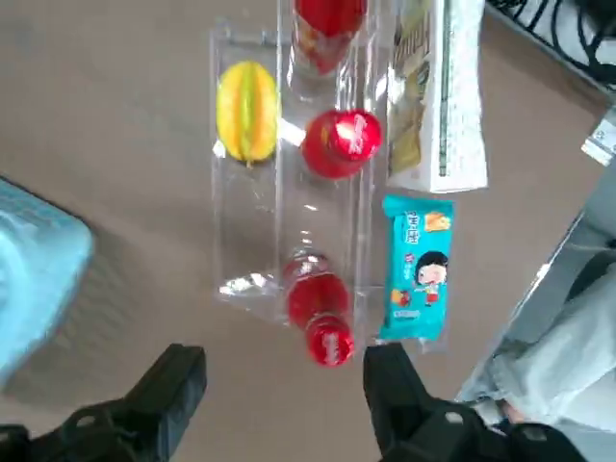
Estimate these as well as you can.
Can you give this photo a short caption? A robot gripper reaches over a clear tray of red bottles and a yellow fruit-like item, with a teal snack pack beside it.
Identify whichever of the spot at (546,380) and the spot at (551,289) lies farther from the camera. The spot at (551,289)
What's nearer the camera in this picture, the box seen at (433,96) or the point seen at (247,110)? The box
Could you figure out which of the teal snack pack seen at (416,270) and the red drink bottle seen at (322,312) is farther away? The teal snack pack
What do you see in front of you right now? I see my two black gripper fingers above a brown surface with a clear divided tray holding red bottles and a yellow fruit-like object, a teal snack packet and a carton to its right, and part of a light blue object on the left.
